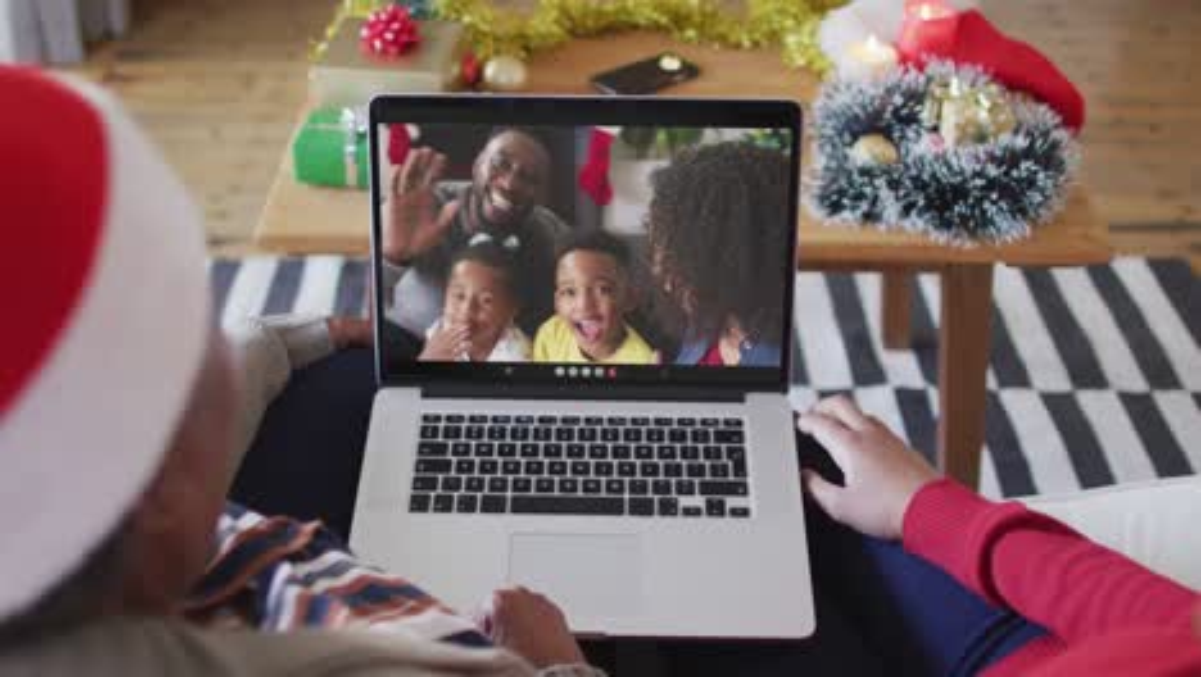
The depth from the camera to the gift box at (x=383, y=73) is 96.7 inches.
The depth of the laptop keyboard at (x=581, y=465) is 79.8 inches.
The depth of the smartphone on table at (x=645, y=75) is 102.6 inches.
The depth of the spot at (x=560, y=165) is 80.2 inches.
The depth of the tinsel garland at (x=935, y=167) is 91.8 inches.
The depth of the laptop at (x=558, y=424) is 81.0 inches.
